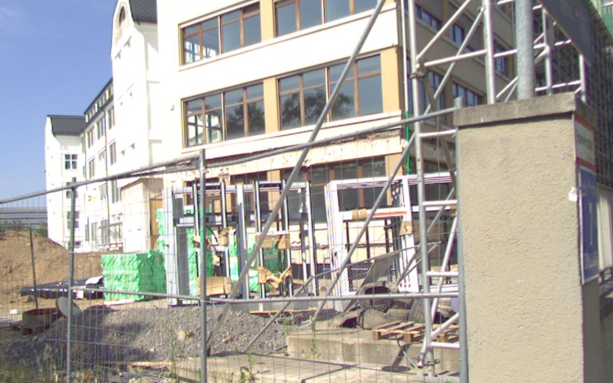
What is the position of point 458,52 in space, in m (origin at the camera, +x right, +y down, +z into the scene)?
(1.03, -0.93, 4.51)

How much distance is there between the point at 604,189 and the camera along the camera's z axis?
2.70 m

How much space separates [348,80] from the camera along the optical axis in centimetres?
498

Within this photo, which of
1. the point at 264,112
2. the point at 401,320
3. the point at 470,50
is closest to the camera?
the point at 470,50

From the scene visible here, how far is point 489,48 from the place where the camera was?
14.6ft

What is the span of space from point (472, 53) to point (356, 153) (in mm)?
21459

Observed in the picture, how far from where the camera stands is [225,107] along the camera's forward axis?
30042mm

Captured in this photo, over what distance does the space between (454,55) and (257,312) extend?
7.23 meters

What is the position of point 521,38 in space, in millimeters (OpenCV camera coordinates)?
(973, -682, 3034)

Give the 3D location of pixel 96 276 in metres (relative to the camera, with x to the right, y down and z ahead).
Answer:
(-6.83, 2.69, 19.11)

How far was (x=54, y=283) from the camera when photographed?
773 inches

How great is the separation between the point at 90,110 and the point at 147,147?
38.0 metres

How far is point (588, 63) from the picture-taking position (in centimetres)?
796

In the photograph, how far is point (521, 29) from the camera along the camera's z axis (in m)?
3.04

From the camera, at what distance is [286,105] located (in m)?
35.1

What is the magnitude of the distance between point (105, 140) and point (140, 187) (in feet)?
90.4

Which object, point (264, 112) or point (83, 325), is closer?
point (83, 325)

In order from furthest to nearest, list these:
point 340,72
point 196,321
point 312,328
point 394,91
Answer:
point 394,91 > point 312,328 > point 196,321 > point 340,72

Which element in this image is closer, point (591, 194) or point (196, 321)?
point (591, 194)

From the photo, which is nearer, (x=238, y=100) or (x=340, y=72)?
(x=340, y=72)

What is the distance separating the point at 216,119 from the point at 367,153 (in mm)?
13116

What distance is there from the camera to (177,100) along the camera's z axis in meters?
31.5

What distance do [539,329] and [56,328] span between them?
23.5 feet
